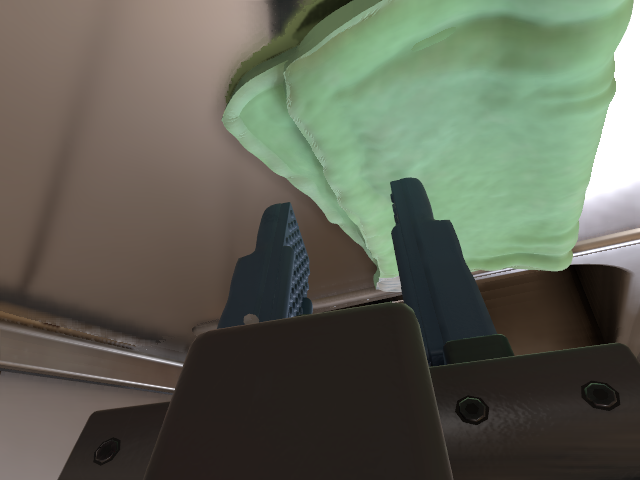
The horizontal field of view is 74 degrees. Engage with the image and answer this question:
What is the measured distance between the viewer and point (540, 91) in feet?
0.45

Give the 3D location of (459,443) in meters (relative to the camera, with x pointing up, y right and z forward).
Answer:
(-0.029, 0.020, 0.060)

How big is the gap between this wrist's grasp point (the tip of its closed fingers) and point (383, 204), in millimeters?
60

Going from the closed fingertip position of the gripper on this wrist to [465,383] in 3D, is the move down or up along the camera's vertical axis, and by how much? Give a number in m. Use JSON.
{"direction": "down", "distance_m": 0.029}

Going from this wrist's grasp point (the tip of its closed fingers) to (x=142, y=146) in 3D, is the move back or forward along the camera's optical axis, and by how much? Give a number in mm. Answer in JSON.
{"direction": "forward", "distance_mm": 24}

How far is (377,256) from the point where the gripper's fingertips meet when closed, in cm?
10.3

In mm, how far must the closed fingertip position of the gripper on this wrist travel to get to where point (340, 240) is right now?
106

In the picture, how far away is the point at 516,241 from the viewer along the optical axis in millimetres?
245

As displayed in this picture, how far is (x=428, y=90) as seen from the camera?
0.15 meters

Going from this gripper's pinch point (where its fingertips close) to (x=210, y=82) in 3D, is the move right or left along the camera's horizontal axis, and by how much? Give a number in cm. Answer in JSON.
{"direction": "left", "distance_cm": 4.9}

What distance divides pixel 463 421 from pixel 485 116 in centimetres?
12.3

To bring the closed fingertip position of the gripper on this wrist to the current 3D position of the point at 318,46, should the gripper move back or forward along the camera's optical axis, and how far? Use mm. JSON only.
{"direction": "back", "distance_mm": 31}

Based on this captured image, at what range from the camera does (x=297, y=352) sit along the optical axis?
0.171 feet

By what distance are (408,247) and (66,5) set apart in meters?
0.12

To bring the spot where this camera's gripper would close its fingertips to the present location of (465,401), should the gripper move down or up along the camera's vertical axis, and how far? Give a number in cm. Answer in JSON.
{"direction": "down", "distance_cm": 3.1}

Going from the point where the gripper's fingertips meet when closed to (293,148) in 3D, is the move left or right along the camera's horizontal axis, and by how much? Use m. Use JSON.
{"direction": "left", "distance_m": 0.021}

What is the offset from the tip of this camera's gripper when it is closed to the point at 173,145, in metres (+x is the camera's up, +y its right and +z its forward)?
(0.034, -0.072, 0.024)

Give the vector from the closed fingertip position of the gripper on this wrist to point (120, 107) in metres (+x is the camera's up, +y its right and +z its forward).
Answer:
(0.044, -0.085, 0.004)

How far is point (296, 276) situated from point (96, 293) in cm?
25.7

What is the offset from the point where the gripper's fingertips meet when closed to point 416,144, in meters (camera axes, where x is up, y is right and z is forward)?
(0.032, 0.028, 0.013)
